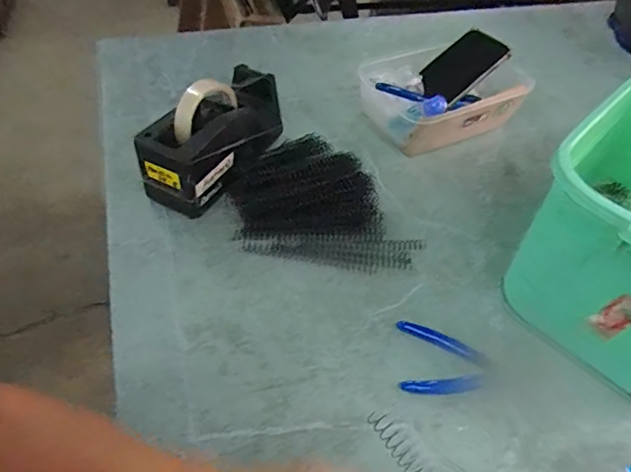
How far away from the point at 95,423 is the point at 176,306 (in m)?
0.198

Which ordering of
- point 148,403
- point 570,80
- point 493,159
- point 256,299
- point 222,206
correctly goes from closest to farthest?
point 148,403 → point 256,299 → point 222,206 → point 493,159 → point 570,80

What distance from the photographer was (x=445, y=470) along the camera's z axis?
16.67 inches

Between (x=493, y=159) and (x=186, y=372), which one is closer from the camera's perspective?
(x=186, y=372)

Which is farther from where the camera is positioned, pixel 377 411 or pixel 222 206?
pixel 222 206

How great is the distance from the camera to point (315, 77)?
816 millimetres

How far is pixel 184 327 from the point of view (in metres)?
0.507

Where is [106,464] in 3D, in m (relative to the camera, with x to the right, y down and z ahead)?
(-0.134, 0.147, 0.318)

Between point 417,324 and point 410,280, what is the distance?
0.055m

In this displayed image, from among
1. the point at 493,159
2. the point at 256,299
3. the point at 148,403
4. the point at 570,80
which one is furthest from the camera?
the point at 570,80

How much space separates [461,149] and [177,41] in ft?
1.818

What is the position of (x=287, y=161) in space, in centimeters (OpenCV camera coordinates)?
(-3.6, -9.6, 63.2)

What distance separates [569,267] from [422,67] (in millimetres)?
453

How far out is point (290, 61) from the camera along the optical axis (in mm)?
833

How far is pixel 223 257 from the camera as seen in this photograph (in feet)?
1.847

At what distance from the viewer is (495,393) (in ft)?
1.571

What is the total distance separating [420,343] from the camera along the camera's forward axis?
0.505m

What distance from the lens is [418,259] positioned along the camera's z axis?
22.60 inches

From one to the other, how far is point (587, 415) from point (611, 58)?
2.466 ft

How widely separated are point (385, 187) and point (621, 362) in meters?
0.320

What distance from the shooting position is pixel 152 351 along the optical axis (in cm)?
48.6

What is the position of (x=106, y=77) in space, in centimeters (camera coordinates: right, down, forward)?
(-34.0, -25.8, 80.5)
